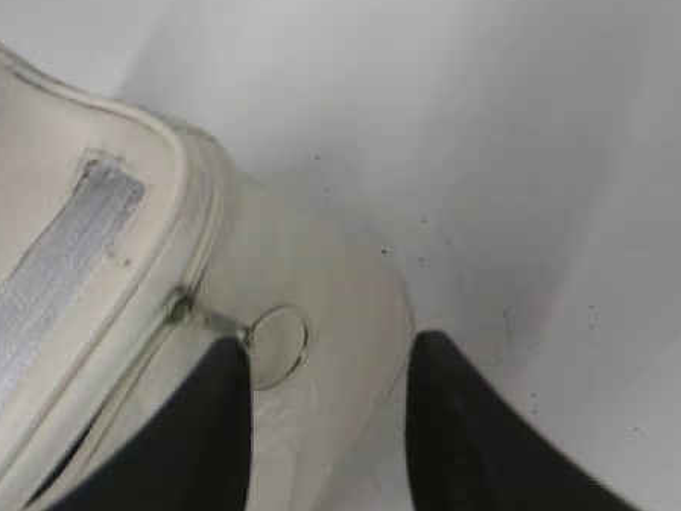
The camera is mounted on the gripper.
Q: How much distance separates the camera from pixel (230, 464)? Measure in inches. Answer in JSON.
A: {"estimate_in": 4.0}
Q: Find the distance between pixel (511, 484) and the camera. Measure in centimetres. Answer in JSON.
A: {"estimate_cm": 7.8}
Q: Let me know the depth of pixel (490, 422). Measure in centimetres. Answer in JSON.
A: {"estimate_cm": 9.1}
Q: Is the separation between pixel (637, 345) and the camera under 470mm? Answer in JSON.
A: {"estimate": true}
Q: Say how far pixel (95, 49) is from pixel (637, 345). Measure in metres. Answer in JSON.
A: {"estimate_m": 0.312}
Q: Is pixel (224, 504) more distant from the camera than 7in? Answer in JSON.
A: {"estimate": false}
